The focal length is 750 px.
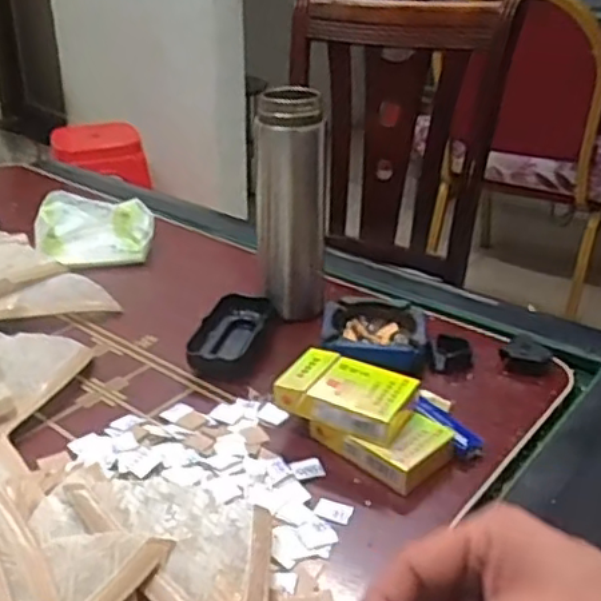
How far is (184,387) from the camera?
0.613 metres

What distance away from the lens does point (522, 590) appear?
0.286 meters

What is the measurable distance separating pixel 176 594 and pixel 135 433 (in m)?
0.151

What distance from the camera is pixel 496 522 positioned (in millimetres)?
309

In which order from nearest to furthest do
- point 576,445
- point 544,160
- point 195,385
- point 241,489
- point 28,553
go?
point 28,553, point 241,489, point 576,445, point 195,385, point 544,160

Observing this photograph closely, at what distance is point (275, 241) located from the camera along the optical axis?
0.673 metres

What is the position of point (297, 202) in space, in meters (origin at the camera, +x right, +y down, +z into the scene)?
(-0.003, -0.087, 0.662)

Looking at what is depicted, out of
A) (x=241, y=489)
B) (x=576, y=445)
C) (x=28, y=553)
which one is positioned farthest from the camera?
(x=576, y=445)

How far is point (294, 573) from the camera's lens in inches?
17.44

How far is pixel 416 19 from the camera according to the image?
4.262 ft

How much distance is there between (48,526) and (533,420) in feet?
1.195

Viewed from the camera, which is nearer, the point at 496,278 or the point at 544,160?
the point at 544,160

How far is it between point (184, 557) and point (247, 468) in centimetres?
10.1

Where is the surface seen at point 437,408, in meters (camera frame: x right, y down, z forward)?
(0.106, 0.083, 0.586)

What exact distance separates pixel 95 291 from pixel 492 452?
1.304ft

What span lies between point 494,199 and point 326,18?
1.330 m

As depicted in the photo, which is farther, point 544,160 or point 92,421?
point 544,160

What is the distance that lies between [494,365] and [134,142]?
194.3 centimetres

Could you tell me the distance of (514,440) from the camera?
0.565 m

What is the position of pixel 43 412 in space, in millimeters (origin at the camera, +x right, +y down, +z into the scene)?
(-205, 89, 588)

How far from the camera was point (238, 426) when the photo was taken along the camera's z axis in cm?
56.8

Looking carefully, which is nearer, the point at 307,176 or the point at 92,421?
the point at 92,421

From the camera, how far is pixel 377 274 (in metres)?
0.799
